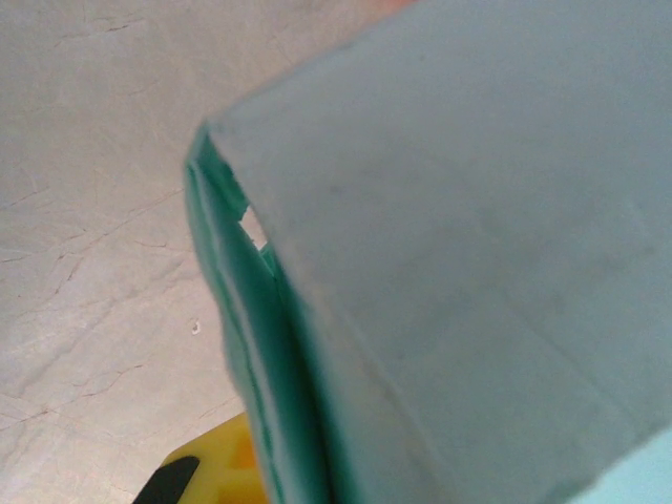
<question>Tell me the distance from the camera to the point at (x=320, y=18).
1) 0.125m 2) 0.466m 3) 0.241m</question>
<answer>3)</answer>
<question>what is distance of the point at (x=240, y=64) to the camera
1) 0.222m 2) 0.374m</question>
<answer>1)</answer>
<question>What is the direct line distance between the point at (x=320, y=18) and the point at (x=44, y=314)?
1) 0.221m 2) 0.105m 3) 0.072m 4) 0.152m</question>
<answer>1)</answer>
